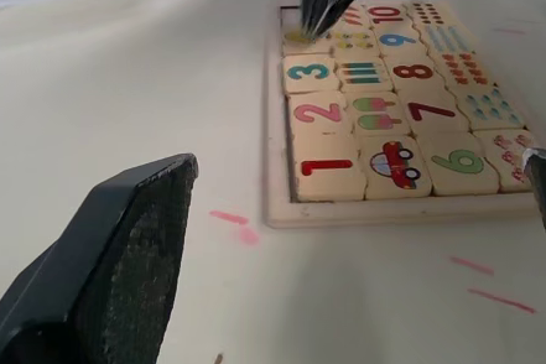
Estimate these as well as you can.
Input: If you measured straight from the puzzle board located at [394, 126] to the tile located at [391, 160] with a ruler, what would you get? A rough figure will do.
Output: approx. 24 mm
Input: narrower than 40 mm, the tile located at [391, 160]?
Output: yes
